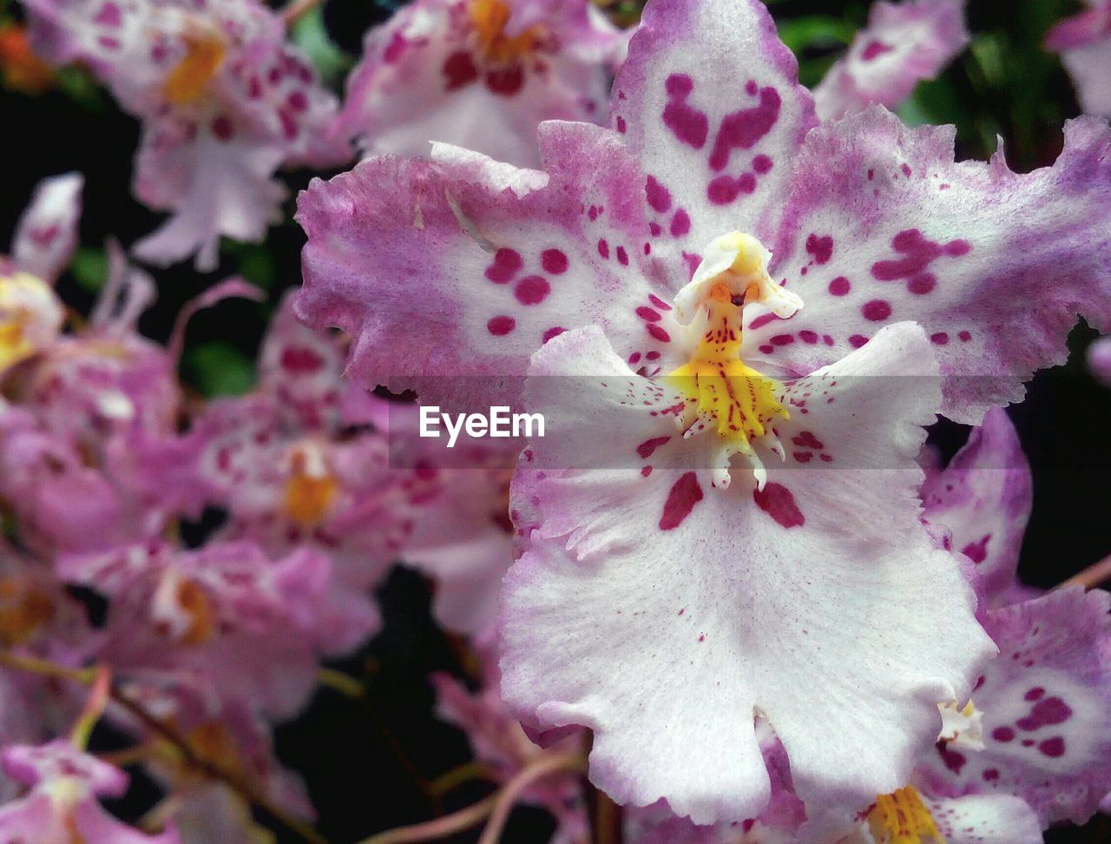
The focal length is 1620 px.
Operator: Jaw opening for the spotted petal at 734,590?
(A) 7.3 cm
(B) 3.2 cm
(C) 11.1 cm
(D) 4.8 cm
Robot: (D) 4.8 cm
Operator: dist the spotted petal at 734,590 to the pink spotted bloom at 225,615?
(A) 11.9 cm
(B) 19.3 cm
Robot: (A) 11.9 cm
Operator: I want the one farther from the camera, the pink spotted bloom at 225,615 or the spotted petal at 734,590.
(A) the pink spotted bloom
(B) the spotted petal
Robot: (A) the pink spotted bloom
